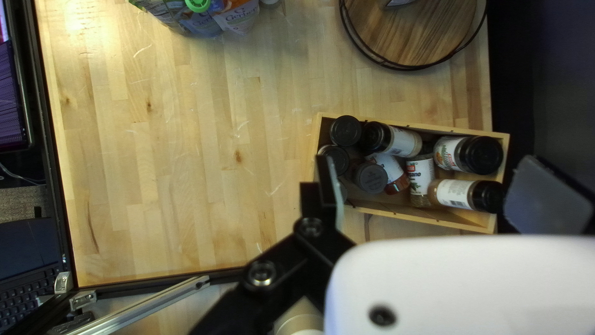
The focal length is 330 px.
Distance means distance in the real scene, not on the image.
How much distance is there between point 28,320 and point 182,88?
0.414 metres

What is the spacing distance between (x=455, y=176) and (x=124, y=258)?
589mm

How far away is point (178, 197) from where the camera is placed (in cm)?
57.3

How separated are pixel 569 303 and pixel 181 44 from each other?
1.938 ft

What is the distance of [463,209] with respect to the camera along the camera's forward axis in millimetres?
516

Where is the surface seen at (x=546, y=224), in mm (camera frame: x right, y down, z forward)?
(104, 25, 132)

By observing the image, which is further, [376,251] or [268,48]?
[268,48]

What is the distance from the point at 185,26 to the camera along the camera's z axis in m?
0.505

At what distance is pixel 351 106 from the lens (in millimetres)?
577

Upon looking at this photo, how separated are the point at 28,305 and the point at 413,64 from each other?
0.966 m

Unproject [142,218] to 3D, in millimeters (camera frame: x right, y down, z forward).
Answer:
(-261, 99, 573)

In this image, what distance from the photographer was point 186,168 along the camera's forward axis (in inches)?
22.45

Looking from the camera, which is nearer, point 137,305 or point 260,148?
point 137,305

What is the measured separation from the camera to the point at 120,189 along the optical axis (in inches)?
22.31

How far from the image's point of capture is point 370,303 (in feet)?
0.246

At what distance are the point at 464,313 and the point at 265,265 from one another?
0.057 m

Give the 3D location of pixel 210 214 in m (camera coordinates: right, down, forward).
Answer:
(-0.142, 0.093, 0.579)

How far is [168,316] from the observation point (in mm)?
589

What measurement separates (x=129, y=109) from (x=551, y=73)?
2.623 feet

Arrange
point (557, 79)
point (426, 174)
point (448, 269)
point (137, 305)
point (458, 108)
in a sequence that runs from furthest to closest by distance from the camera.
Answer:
1. point (557, 79)
2. point (458, 108)
3. point (426, 174)
4. point (137, 305)
5. point (448, 269)

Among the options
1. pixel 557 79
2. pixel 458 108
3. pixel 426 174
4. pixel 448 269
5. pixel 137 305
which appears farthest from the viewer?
pixel 557 79

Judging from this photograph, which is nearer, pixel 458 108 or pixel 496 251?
pixel 496 251

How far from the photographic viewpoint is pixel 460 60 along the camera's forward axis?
1.902ft
